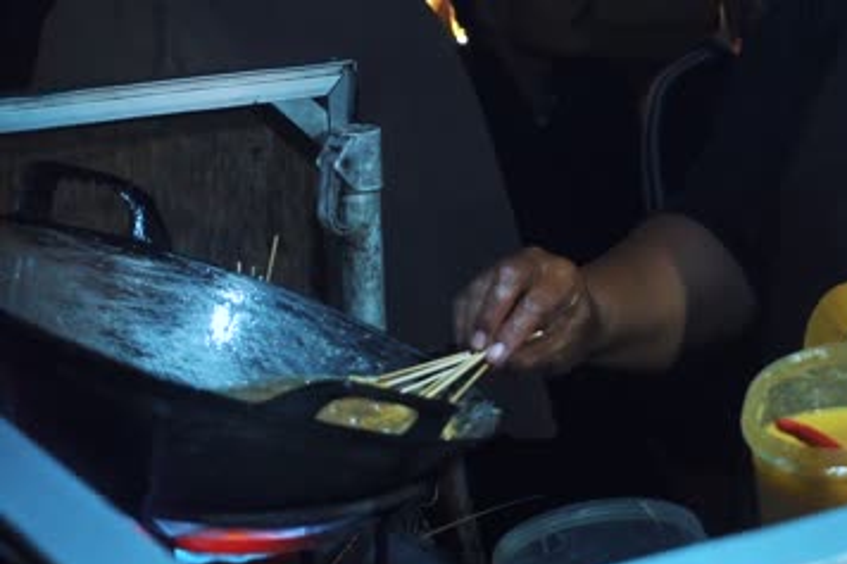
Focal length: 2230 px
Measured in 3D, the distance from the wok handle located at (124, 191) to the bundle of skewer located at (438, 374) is 0.37 meters.
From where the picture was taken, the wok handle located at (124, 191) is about 1.77 meters away.
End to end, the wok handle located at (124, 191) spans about 0.12 meters.
